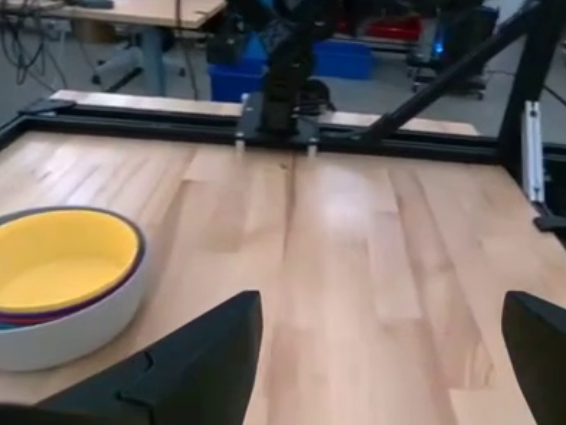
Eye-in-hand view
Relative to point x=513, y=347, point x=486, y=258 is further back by four hundred thirty-nine millimetres.
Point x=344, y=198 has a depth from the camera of six hundred forty-nine millimetres.
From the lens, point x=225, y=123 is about eight hundred sixteen millimetres away.
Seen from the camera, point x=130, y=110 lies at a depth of eight hundred forty-eight millimetres.
